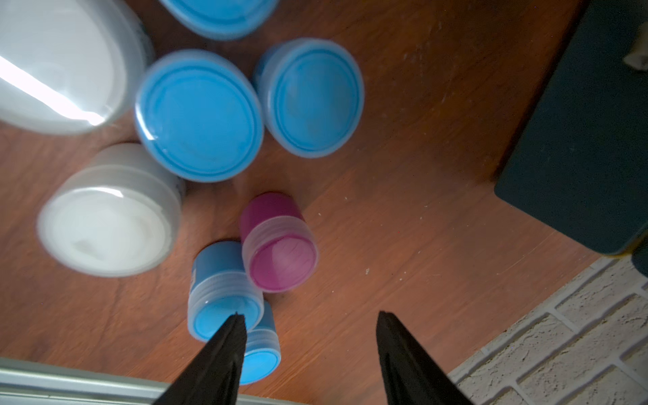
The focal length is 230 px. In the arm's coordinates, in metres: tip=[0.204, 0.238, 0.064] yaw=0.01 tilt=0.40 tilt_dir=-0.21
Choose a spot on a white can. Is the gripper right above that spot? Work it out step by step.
White can: pixel (104, 217)
Where the gripper would land: (300, 288)
Error right in the picture ≈ -0.059 m
Error up in the picture ≈ 0.053 m
Picture right, in the arm's axes = (cos(yaw), sin(yaw)) = (cos(0.01), sin(0.01)) = (1.000, 0.010)
Picture up, in the arm's axes = (-sin(yaw), cos(yaw)) = (-0.010, 1.000)
Move = error right × picture right + error up × picture up = -0.059 × (1.000, 0.010) + 0.053 × (-0.010, 1.000) = (-0.060, 0.052) m
Target = tip + move = (0.204, 0.238) + (-0.060, 0.052) = (0.144, 0.290) m
Distance to move = √((-0.060)² + 0.052²) = 0.079 m
Lined up (within 0.02 m)? 0.079 ≥ 0.02, so no
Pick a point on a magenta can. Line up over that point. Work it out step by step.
Magenta can: pixel (280, 252)
Where the gripper would land: (300, 288)
Error right in the picture ≈ -0.008 m
Error up in the picture ≈ 0.022 m
Picture right, in the arm's axes = (cos(yaw), sin(yaw)) = (cos(0.01), sin(0.01)) = (1.000, 0.010)
Picture up, in the arm's axes = (-sin(yaw), cos(yaw)) = (-0.010, 1.000)
Move = error right × picture right + error up × picture up = -0.008 × (1.000, 0.010) + 0.022 × (-0.010, 1.000) = (-0.008, 0.022) m
Target = tip + move = (0.204, 0.238) + (-0.008, 0.022) = (0.196, 0.260) m
Distance to move = √((-0.008)² + 0.022²) = 0.023 m
Already lined up (within 0.02 m)? 0.023 ≥ 0.02, so no
